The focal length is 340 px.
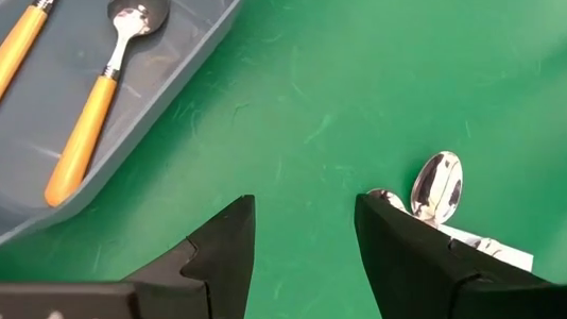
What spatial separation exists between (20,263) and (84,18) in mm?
180

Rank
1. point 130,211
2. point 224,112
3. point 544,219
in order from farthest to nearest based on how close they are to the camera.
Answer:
point 544,219 > point 224,112 > point 130,211

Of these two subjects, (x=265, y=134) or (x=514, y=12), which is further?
(x=514, y=12)

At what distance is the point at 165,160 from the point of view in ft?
0.828

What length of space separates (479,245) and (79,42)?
0.346m

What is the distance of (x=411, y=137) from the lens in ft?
0.989

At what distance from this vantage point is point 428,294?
0.219 feet

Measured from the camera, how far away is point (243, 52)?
282mm

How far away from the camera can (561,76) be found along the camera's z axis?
0.354 metres

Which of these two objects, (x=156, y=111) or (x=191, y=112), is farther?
(x=191, y=112)

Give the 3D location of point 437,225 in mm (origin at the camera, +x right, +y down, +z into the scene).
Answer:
(124, 53, 281)

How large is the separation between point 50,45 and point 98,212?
0.128m

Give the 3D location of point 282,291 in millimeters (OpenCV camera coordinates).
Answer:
(-1, 97, 254)

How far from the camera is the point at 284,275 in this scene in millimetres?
256

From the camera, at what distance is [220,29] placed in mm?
218

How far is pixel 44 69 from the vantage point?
0.240 metres

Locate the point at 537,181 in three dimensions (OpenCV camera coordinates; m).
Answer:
(0.234, 0.020, 0.322)

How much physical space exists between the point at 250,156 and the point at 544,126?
0.288 meters

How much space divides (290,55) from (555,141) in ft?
0.885

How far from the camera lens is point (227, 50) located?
279mm

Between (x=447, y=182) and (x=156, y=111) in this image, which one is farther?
(x=447, y=182)

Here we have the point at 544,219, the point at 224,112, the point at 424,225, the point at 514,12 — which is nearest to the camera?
the point at 424,225

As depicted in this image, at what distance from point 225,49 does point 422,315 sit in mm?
253
